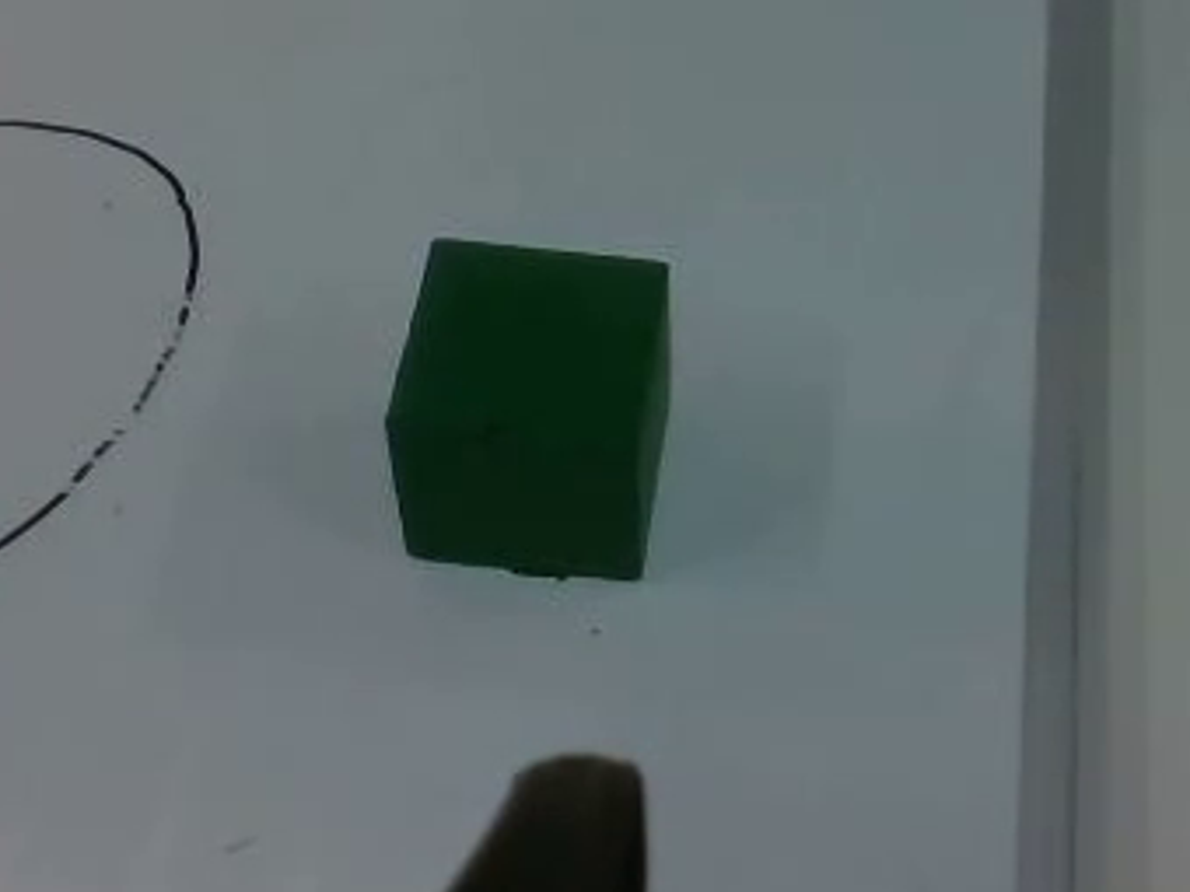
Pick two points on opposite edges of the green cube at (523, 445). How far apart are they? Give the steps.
Real size ~ 6.7 cm
Edge pixels: (510, 571), (544, 251)
Apparent size = sqrt((544 - 510)**2 + (571 - 251)**2) = 322 px
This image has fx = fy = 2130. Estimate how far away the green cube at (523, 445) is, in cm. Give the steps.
Distance = focal length * real size / apparent size = 2130 * 6.7 / 322 = 44.3 cm
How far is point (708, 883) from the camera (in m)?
0.401
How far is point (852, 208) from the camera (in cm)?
51.5
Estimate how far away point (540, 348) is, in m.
0.422
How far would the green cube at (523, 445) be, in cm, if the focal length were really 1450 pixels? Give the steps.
Distance = focal length * real size / apparent size = 1450 * 6.7 / 322 = 30.2 cm
